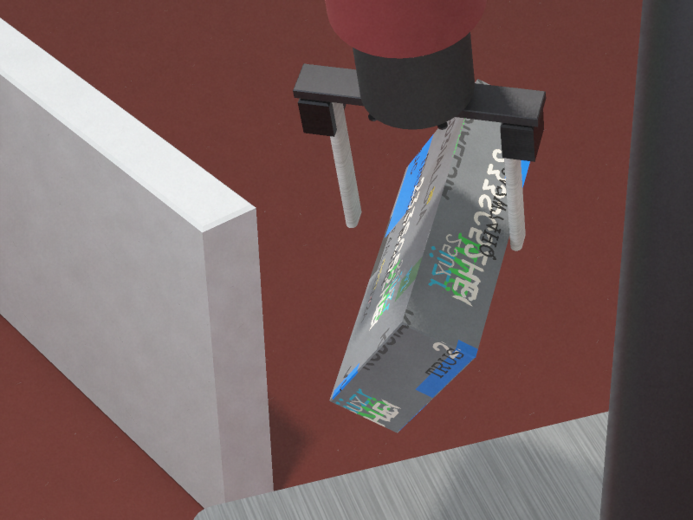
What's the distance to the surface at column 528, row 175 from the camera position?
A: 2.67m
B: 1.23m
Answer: A
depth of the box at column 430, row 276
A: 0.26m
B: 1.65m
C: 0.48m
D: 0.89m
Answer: D
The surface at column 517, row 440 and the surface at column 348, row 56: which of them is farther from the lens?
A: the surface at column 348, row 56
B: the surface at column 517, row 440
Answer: A
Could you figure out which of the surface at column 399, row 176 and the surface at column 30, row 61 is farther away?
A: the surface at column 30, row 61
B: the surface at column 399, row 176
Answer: B
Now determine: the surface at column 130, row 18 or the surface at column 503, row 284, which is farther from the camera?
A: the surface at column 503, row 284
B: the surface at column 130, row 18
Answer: B
